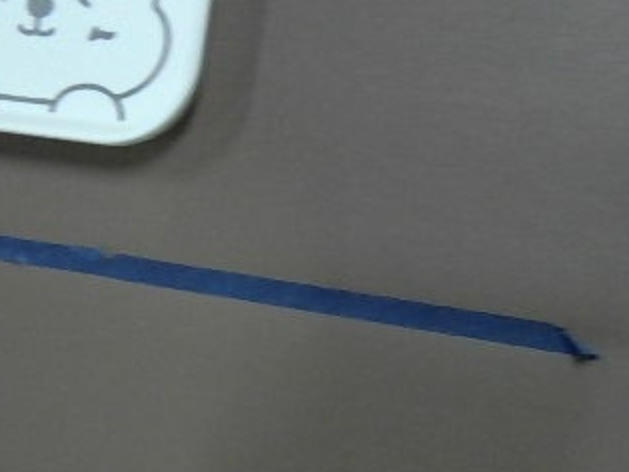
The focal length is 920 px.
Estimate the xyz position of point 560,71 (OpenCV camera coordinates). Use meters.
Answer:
(0.089, -0.060, 0.334)

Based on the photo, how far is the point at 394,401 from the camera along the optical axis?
0.331 metres

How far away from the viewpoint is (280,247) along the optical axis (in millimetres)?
347

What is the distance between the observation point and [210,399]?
345 millimetres

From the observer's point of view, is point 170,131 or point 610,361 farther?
point 170,131

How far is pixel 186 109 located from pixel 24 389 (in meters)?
0.125

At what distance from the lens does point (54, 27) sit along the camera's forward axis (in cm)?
37.8

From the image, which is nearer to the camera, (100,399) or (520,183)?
(520,183)

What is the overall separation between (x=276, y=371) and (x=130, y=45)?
140 mm

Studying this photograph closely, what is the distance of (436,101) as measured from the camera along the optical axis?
342mm

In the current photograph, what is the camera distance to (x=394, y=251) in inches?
13.31

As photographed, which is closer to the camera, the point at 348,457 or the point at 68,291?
the point at 348,457

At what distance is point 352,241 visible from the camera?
1.122 feet

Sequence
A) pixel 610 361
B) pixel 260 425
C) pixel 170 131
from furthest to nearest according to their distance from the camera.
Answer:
pixel 170 131
pixel 260 425
pixel 610 361

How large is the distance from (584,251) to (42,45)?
22.6cm

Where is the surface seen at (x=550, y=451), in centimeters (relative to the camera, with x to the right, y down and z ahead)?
(8.2, 7.5, 31.7)

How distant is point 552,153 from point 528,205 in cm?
2.1

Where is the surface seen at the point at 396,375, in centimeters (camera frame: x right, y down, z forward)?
(3.0, 5.0, 33.2)

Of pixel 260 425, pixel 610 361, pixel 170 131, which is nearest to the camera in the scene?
pixel 610 361

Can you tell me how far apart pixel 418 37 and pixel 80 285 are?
160mm

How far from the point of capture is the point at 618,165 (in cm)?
32.5

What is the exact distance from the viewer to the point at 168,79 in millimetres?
364

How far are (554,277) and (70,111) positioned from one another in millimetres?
197
